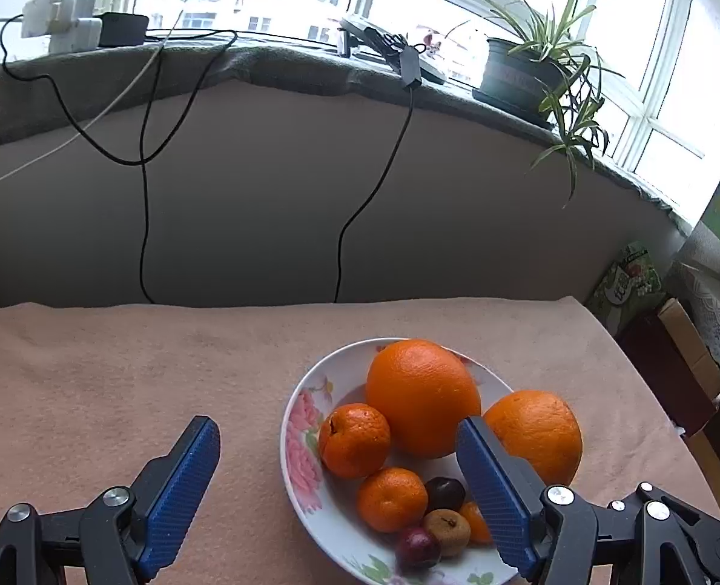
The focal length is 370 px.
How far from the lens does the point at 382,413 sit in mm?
205

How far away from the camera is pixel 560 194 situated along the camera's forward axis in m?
0.541

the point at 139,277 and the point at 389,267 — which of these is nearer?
the point at 139,277

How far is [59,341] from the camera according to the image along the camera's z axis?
0.208m

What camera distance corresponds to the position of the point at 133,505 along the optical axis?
0.062 m

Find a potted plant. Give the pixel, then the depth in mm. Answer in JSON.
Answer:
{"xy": [545, 64], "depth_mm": 386}

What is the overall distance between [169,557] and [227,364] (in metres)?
0.191

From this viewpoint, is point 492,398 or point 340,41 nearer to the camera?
point 492,398

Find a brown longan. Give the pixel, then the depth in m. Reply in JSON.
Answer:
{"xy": [447, 532], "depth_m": 0.159}

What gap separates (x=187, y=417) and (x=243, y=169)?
253 mm

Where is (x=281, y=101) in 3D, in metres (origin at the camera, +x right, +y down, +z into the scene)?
(-0.074, -0.190, 0.328)

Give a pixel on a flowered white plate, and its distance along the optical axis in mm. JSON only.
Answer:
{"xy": [292, 464], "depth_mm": 173}

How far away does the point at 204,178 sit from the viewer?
13.53 inches

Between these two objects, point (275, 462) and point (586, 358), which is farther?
point (586, 358)

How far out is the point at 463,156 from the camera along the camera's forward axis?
438 mm

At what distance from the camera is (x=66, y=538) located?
0.158 ft

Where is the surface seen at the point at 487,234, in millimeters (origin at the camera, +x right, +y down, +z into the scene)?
(193, -90, 536)

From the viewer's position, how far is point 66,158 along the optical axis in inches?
10.62

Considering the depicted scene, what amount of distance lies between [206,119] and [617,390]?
20.71 inches

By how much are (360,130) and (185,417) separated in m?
0.323
